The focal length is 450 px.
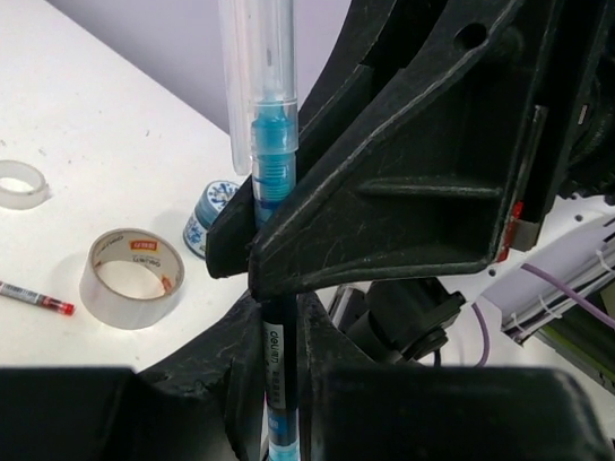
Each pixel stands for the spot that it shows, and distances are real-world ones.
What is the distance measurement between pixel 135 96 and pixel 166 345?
0.406 metres

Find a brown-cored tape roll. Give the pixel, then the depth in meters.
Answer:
[133,277], 0.437 meters

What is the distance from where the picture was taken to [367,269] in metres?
0.116

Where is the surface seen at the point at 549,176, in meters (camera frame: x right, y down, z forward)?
(0.073, -0.016, 0.135)

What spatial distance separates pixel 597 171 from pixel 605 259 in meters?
0.498

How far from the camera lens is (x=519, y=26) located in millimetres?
117

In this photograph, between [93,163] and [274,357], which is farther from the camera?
[93,163]

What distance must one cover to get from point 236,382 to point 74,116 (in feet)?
1.882

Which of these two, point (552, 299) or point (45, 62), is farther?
point (552, 299)

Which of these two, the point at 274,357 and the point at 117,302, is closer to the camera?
the point at 274,357

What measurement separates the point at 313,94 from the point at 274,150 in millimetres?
36

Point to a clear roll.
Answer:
(14,182)

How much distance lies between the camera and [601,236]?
2.109 feet

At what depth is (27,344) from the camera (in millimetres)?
344

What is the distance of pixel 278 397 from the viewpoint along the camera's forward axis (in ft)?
0.411

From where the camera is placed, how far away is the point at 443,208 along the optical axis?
0.135 metres

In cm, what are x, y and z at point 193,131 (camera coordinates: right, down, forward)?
(-17.0, -14.7, 66.6)

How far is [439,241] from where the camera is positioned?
0.137m

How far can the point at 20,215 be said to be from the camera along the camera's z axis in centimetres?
42.1

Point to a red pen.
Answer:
(7, 292)
